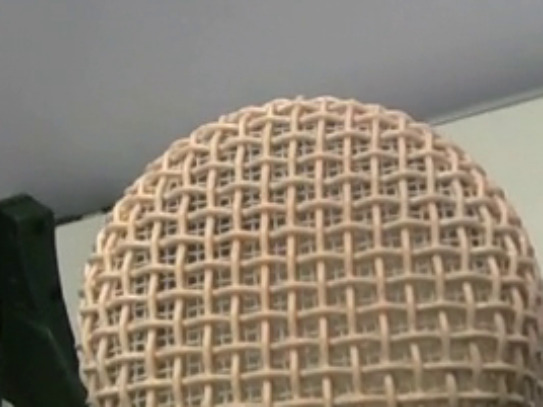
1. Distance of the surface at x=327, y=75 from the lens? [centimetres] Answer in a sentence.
The estimated depth of the surface at x=327, y=75 from the camera is 80.9 cm.
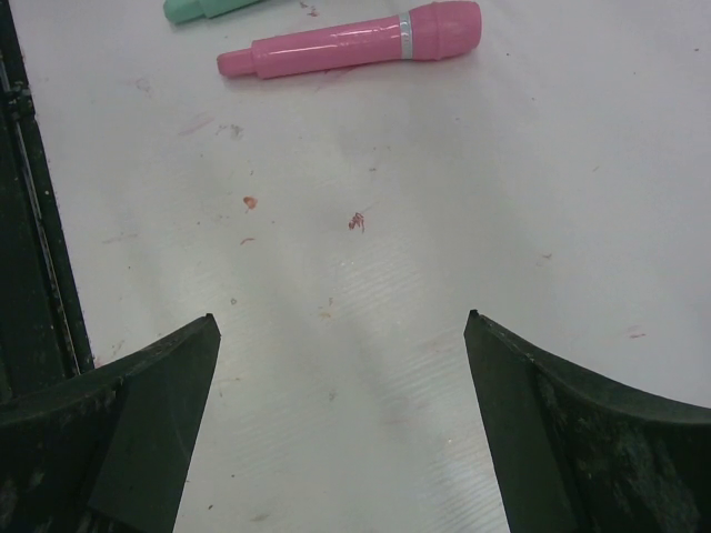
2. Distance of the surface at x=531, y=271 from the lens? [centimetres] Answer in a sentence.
The estimated depth of the surface at x=531, y=271 from the camera is 33.8 cm.
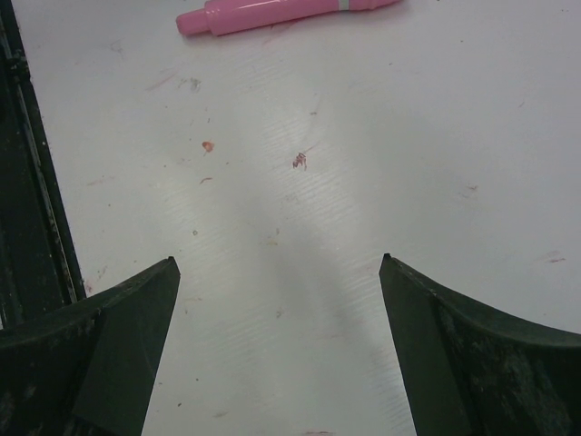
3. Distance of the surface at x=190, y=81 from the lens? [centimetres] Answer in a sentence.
The estimated depth of the surface at x=190, y=81 from the camera is 36.8 cm.
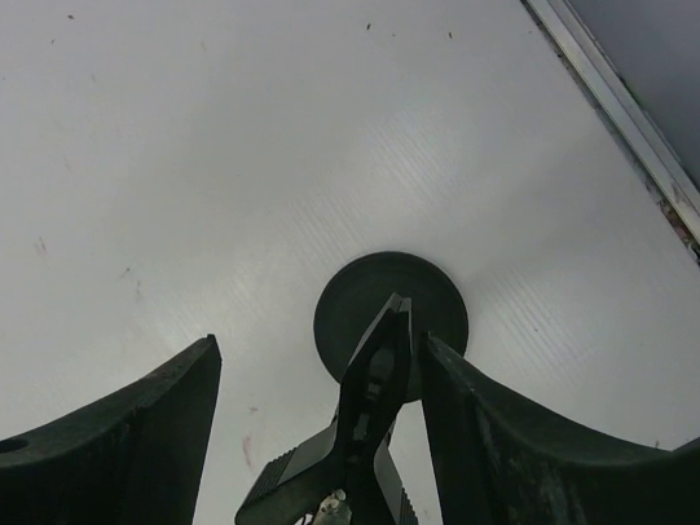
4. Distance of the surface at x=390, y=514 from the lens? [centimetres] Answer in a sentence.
The estimated depth of the surface at x=390, y=514 from the camera is 12.7 cm.
